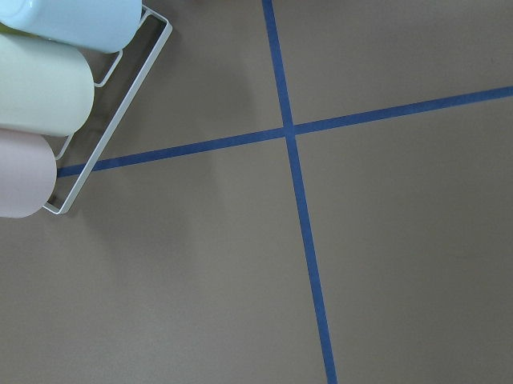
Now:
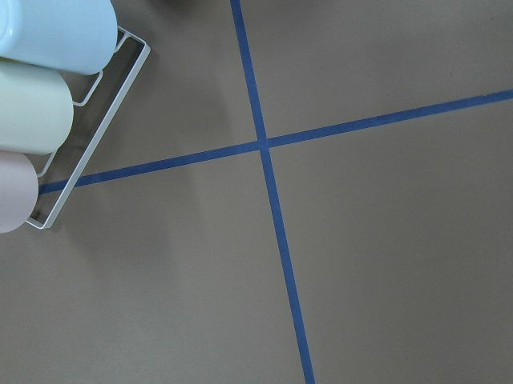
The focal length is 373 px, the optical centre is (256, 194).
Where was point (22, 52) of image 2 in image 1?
[42, 26]
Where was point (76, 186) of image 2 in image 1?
[93, 171]
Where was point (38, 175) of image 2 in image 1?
[56, 158]
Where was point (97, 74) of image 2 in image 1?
[117, 53]
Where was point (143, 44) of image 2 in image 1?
[164, 22]
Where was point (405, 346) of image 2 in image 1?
[433, 346]
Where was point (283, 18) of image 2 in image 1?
out of view
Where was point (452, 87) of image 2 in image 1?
[493, 74]
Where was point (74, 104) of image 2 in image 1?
[94, 84]
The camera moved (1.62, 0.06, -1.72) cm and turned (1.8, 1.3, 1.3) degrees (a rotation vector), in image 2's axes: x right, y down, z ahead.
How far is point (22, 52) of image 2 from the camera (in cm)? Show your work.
Match in image 1: (42, 26)
Lens distortion: small
Without the rotation = (42, 26) rotated by (-1.8, -1.3, -1.3) degrees = (30, 43)
Shift in y = 43 - 52 = -9 px, too small to triangulate
Depth by eye ≈ 26.2 cm
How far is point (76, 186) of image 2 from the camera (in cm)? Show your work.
Match in image 1: (93, 171)
Lens distortion: small
Without the rotation = (93, 171) rotated by (-1.8, -1.3, -1.3) degrees = (83, 186)
Shift in x = 83 - 76 = 7 px, too small to triangulate
Depth by eye ≈ 40.2 cm
